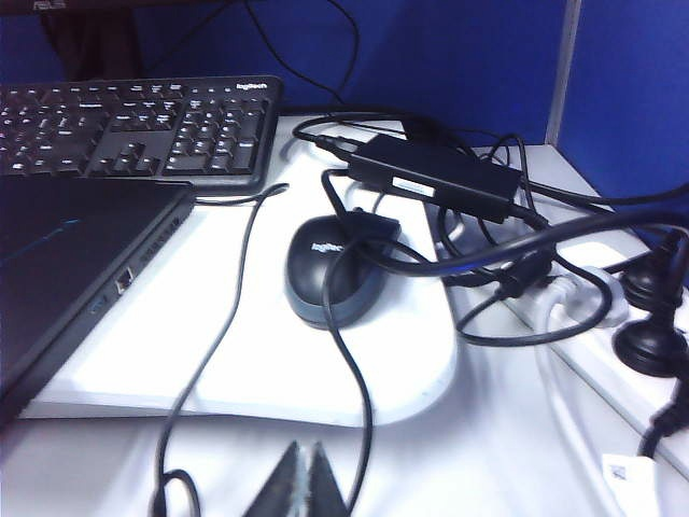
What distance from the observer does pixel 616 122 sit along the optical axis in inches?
18.58

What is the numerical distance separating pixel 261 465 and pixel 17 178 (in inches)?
12.72

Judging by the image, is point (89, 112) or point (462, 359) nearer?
point (462, 359)

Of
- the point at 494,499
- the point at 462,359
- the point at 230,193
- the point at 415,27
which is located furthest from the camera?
the point at 415,27

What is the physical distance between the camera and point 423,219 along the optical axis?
1.165 ft

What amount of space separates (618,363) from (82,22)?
53.7 centimetres

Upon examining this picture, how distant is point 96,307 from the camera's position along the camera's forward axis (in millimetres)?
265

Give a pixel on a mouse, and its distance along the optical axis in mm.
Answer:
(335, 265), 239 mm

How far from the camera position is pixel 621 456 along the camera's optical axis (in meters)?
0.23

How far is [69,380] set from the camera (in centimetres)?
23.6

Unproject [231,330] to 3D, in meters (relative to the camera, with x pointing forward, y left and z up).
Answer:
(0.260, 0.063, -0.039)

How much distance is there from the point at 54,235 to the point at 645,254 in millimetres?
380

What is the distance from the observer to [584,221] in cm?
17.0

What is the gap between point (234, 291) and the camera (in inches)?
11.37

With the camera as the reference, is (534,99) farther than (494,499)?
Yes

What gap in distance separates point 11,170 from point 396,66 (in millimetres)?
421

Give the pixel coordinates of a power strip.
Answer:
(609, 350)

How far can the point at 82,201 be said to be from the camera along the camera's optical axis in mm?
360

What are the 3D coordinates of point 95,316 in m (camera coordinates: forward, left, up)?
(0.265, 0.137, -0.032)
